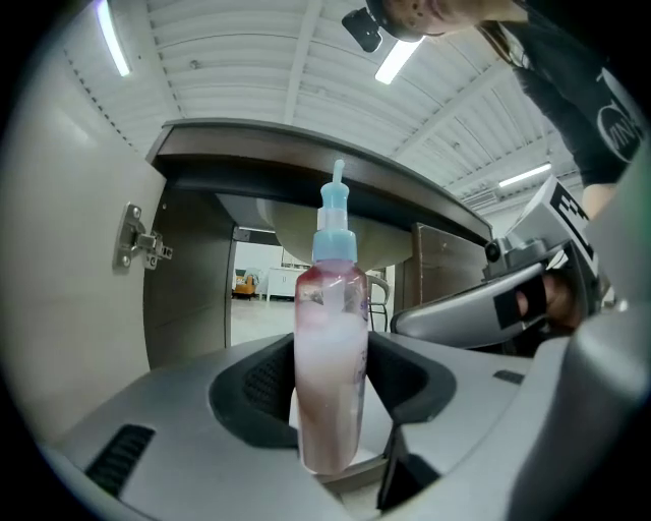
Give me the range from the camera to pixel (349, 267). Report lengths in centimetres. It's 8.2cm away.
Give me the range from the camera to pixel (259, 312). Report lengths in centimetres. It's 217.5cm away.
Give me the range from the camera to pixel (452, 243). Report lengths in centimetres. It's 23.9cm away.
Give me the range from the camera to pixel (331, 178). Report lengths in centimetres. It's 16.9cm away.
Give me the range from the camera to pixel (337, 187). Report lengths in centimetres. It's 9.4cm away.
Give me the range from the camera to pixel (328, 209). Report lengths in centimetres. It's 9.2cm away.
